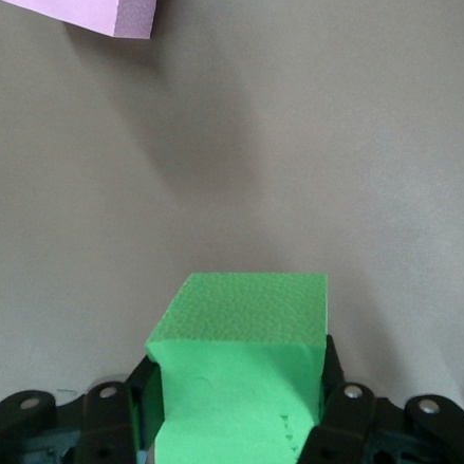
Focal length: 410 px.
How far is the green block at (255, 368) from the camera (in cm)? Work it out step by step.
Real size ≈ 5.1 cm
Opposite edges: (162, 368), (321, 368)
Size in the image = 321 − 162 = 159 px
Depth = focal length × real size / size in the image = 410 × 5.1 / 159 = 13.2 cm
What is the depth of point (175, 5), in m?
0.258
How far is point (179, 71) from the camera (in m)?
0.273
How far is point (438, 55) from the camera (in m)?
0.259
